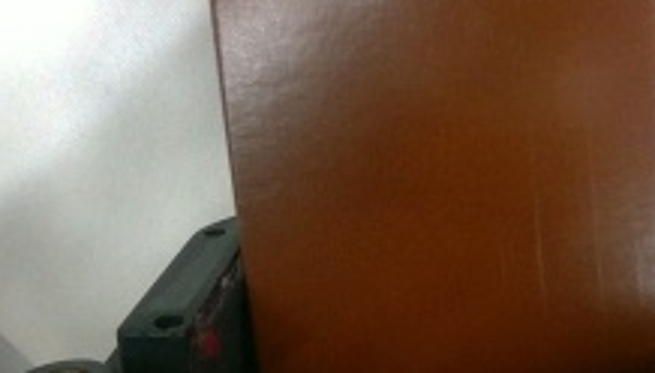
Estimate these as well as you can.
1. Identify whichever of the point at (136, 127) and the brown box seen at (443, 227) lies farther from the camera.
the point at (136, 127)
2. What's the straight distance from the brown box seen at (443, 227) over to the point at (575, 145)? Use mm.
roughly 16mm
3. Can you estimate how far the point at (136, 127) is from the point at (407, 22)? Use mm.
roughly 91mm
4. Give me the depth of the point at (61, 172). Use mm.
roughly 150mm
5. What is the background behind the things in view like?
A plain whitish surface, partly shadowed
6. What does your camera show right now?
A smooth, slightly shiny brown surface with a straight left edge fills most of the view, with a dark block-like part that has two holes at the lower left and a pale background behind.
